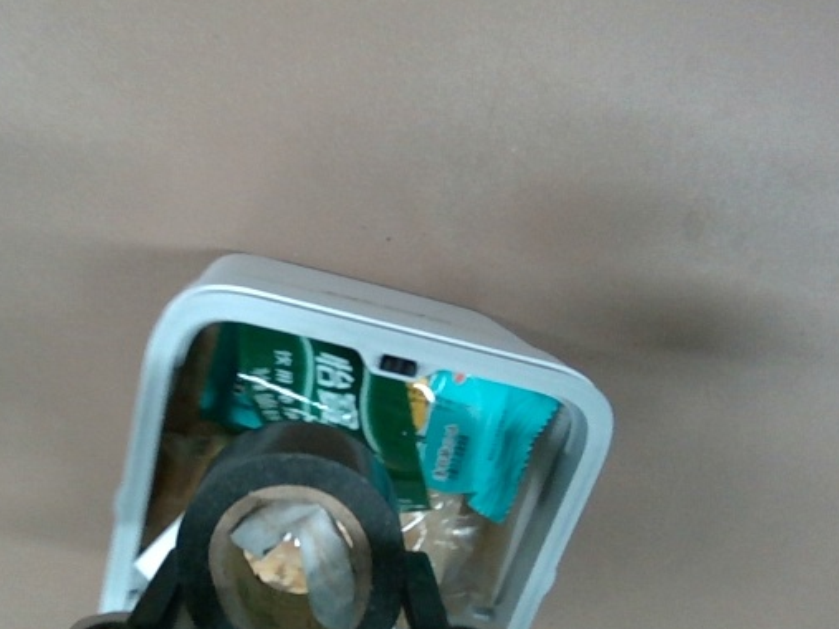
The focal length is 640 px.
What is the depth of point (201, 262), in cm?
29.6
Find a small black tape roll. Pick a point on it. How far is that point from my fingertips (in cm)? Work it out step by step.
Where the fingertips would meet: pixel (297, 612), depth ≈ 16.4 cm
Small black tape roll: pixel (263, 628), depth ≈ 15.0 cm
Ahead = object depth − fingertip depth = 15.0 − 16.4 = -1.4 cm
Right of the fingertips ≈ -0.7 cm
Down from the fingertips ≈ -0.2 cm
Distance = √(ahead² + right² + down²) = √((-1.4)² + (-0.7)² + (-0.2)²) = 1.6 cm
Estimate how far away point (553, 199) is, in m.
0.299
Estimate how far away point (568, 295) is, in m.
0.313
